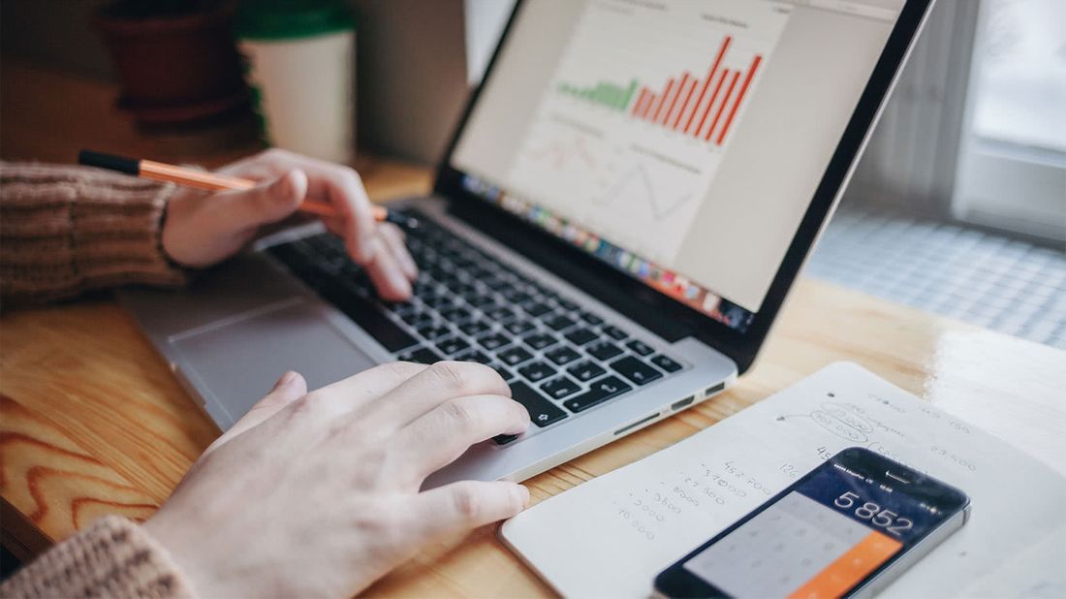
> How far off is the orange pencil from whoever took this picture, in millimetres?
Roughly 584 mm
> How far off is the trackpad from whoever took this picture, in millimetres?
Roughly 528 mm
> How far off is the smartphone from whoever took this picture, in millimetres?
Roughly 405 mm
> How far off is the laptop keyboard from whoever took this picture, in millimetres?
Roughly 544 mm
